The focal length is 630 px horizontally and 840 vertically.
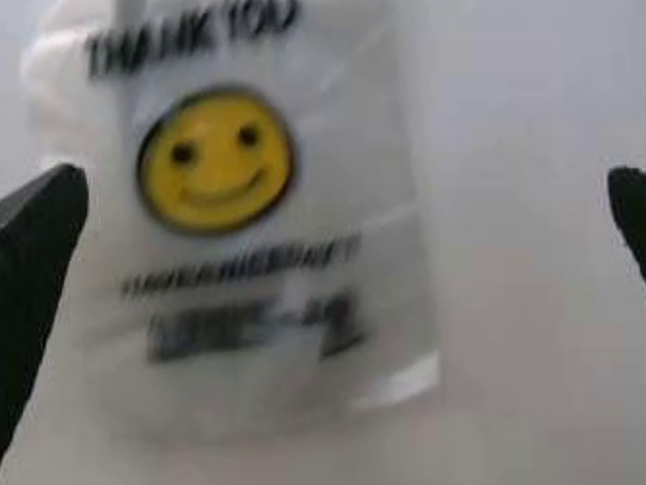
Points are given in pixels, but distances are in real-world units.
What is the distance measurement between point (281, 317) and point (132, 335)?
0.437 feet

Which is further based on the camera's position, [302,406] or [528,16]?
[302,406]

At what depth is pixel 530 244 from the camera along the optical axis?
1.700 feet

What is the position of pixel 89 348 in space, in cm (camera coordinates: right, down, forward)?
(-21.0, 7.1, 55.6)

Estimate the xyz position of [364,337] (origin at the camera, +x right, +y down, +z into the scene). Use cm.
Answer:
(3.3, 5.8, 53.4)

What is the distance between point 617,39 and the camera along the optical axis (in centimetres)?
46.4

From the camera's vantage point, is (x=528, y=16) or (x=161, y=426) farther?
(x=161, y=426)

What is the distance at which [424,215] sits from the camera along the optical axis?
0.52m

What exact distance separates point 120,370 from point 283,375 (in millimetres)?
147

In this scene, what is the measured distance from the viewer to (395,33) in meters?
0.47

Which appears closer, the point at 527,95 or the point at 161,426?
the point at 527,95

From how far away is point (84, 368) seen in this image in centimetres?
56.3

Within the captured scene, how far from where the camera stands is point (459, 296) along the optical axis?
0.54 metres

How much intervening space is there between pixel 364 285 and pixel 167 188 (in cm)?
17.1

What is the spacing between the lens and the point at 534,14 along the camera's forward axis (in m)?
0.46

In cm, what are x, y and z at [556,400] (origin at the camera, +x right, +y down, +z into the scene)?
(19.7, 10.0, 56.0)

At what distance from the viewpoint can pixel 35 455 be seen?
25.13 inches

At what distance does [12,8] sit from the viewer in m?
0.49

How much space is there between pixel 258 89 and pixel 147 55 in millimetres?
90

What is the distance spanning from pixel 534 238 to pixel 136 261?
32.7cm

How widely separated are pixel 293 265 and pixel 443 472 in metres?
0.21
